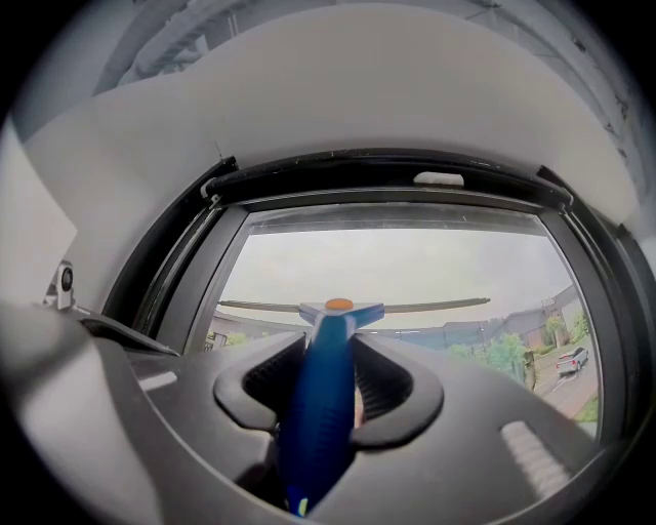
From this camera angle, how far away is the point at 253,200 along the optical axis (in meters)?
0.219

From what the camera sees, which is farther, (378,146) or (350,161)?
(378,146)

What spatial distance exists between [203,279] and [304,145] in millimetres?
330

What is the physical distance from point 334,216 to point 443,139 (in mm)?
291

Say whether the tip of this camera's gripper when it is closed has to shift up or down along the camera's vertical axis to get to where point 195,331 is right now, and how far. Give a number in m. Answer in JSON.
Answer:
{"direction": "down", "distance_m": 0.061}

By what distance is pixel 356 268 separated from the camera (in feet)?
0.757

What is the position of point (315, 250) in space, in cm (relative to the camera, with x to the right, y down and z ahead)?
(-2.8, -1.6, 26.2)

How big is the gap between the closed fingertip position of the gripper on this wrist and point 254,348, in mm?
50

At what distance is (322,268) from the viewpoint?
0.239 m

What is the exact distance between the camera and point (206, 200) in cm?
23.7

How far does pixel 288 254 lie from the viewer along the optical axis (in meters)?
0.267

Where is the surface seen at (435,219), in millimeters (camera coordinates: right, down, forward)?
(193, -75, 253)

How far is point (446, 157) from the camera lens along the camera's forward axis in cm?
16.8

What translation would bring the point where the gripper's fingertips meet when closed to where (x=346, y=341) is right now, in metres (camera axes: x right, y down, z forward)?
(0.017, -0.001, -0.016)

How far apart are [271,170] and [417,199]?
266 millimetres

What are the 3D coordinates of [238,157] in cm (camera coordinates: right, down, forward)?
(-23.3, -25.6, 30.9)

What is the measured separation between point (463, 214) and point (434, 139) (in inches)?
6.64

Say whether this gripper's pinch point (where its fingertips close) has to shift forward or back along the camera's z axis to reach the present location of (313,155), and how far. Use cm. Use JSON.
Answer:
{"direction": "forward", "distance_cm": 9.4}

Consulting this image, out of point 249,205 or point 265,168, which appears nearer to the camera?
point 265,168

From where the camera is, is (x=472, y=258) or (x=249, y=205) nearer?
(x=472, y=258)

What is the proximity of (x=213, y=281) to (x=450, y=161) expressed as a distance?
1.389 feet

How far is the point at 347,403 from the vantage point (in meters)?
0.057

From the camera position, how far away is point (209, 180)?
238 mm

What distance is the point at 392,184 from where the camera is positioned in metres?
0.188

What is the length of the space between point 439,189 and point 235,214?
0.369 meters
